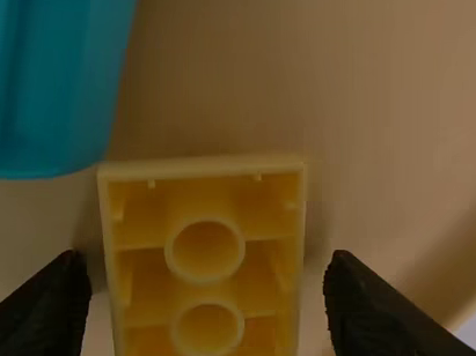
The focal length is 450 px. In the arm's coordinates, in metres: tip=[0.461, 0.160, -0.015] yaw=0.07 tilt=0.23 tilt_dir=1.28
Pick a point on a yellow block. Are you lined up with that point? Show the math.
Yellow block: at (206, 282)
Where the gripper would land: (204, 276)
Offset right in the image ≈ -0.001 m
Offset up in the image ≈ 0.010 m
Image right, in the arm's axes = (cos(yaw), sin(yaw)) = (cos(0.07), sin(0.07)) = (0.998, 0.070)
Image up, in the arm's axes = (-sin(yaw), cos(yaw)) = (-0.070, 0.998)
Move = offset right · image right + offset up · image up = -0.001 · (0.998, 0.070) + 0.010 · (-0.070, 0.998) = (-0.002, 0.010) m
Goal = tip + move = (0.461, 0.160) + (-0.002, 0.010) = (0.459, 0.170) m
Length of the move = √((-0.002)² + 0.010²) = 0.010 m
Lined up (within 0.02 m)? 0.010 < 0.02, so yes
